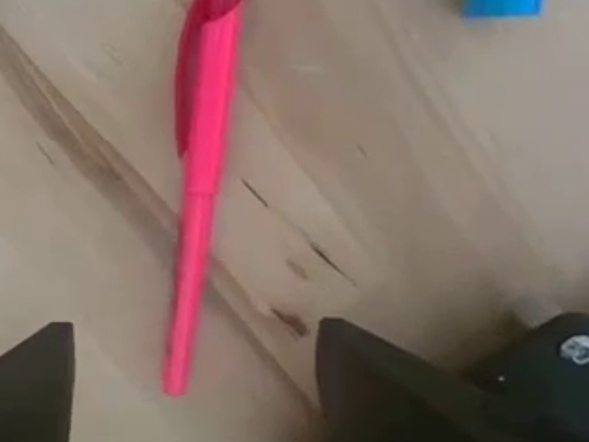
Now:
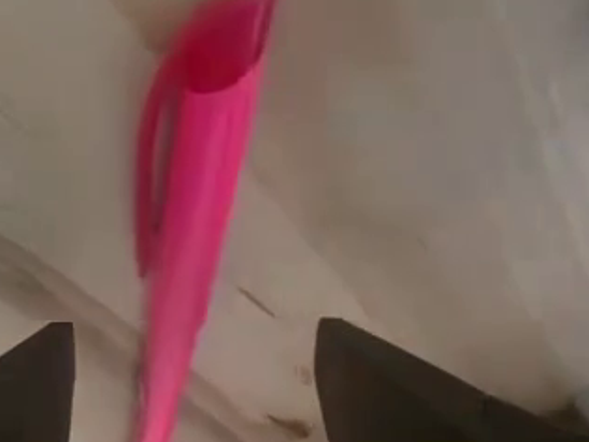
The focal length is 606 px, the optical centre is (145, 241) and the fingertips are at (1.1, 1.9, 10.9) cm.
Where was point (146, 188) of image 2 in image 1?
[181, 97]
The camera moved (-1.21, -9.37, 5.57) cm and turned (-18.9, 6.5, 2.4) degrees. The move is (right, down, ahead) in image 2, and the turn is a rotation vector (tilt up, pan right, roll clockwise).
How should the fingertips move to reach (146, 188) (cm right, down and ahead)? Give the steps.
Same point in image 1: (181, 97)
Lens distortion: small
With the camera's turn undone = (181, 97) rotated by (18.9, -6.5, -2.4) degrees = (100, -142)
Parallax in y = -142 - 188 = -330 px
Pixels from centre = -142 - 241 = -383 px
Depth = (focal length * move down - pixels from centre * move ahead) / parallax = (606 * (-9.37) - (-383) * 5.57) / (-330) = (-5678.22 - (-2133.31)) / (-330) = -3544.91 / (-330) = 10.7 cm
Right of the camera = (x - centre x) * depth / focal length = (146 - 145) * 10.7 / 606 = 0.0 cm
Down from the camera = (y - centre y) * depth / focal length = (188 - 241) * 10.7 / 606 = -0.9 cm
Offset = (right, down, depth) - fingertips = (0.0, -0.9, 10.7) - (1.1, 1.9, 10.9) = (-1.1, -2.8, -0.2) cm
Between the fingers? no
